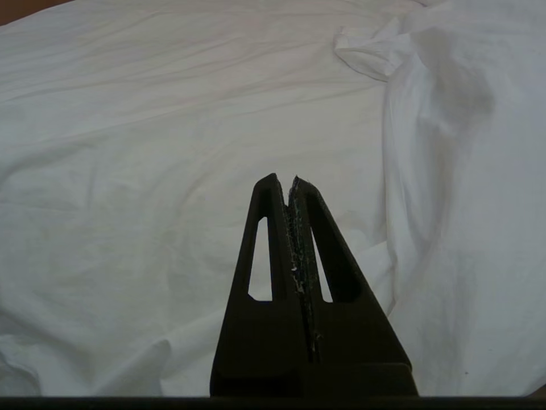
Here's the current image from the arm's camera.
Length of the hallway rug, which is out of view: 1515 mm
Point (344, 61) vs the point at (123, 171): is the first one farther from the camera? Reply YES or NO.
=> YES.
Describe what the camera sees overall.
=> A dark gripper with two tapered fingers points into the scene over a wide spread of wrinkled white fabric. On the right, more of the white fabric is bunched and folded. A small patch of brown shows at the top left corner.
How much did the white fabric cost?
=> I can't tell from the photo what the fabric cost.
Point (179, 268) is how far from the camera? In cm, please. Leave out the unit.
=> 36.7
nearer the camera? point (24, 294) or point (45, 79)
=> point (24, 294)
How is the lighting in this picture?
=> The lighting is rather dim, with soft shadows in the folds of the fabric.
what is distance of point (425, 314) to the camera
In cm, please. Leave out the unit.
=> 30.9
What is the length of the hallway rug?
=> The hallway rug is 1515 mm long.
